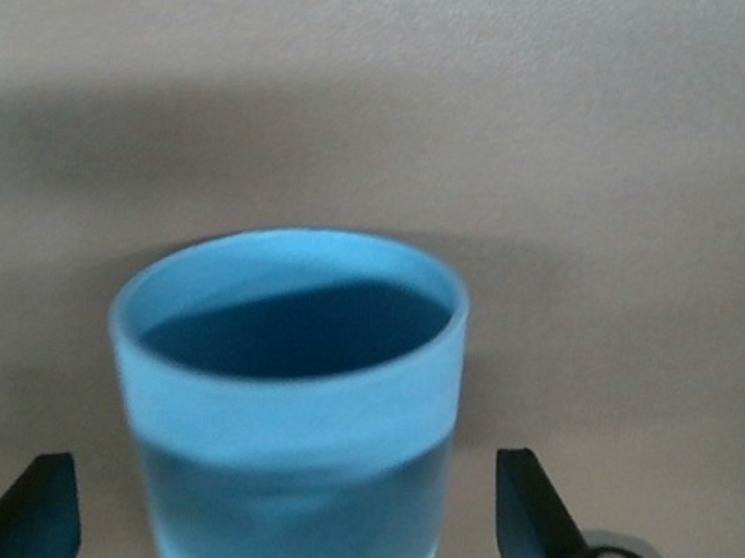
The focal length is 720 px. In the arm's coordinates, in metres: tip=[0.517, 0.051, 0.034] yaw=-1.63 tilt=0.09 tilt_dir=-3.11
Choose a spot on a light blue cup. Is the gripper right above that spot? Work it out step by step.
Light blue cup: at (291, 357)
Going straight down, the gripper lands at: (288, 468)
Offset right in the image ≈ -0.002 m
Offset up in the image ≈ 0.009 m
Image right, in the arm's axes = (cos(yaw), sin(yaw)) = (cos(-1.63), sin(-1.63)) = (-0.059, -0.998)
Image up, in the arm's axes = (-sin(yaw), cos(yaw)) = (0.998, -0.059)
Move = offset right · image right + offset up · image up = -0.002 · (-0.059, -0.998) + 0.009 · (0.998, -0.059) = (0.009, 0.001) m
Target = tip + move = (0.517, 0.051) + (0.009, 0.001) = (0.526, 0.052) m
Distance to move = √(0.009² + 0.001²) = 0.009 m
Lined up (within 0.02 m)? 0.009 < 0.02, so yes
